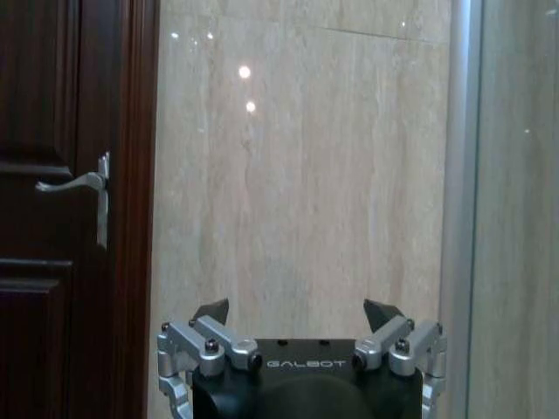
* **the point at [319, 157] camera depth:** 18.9 inches
* **the point at [320, 35] camera depth:** 19.0 inches
* **camera-to-point at [361, 112] distance:** 19.2 inches
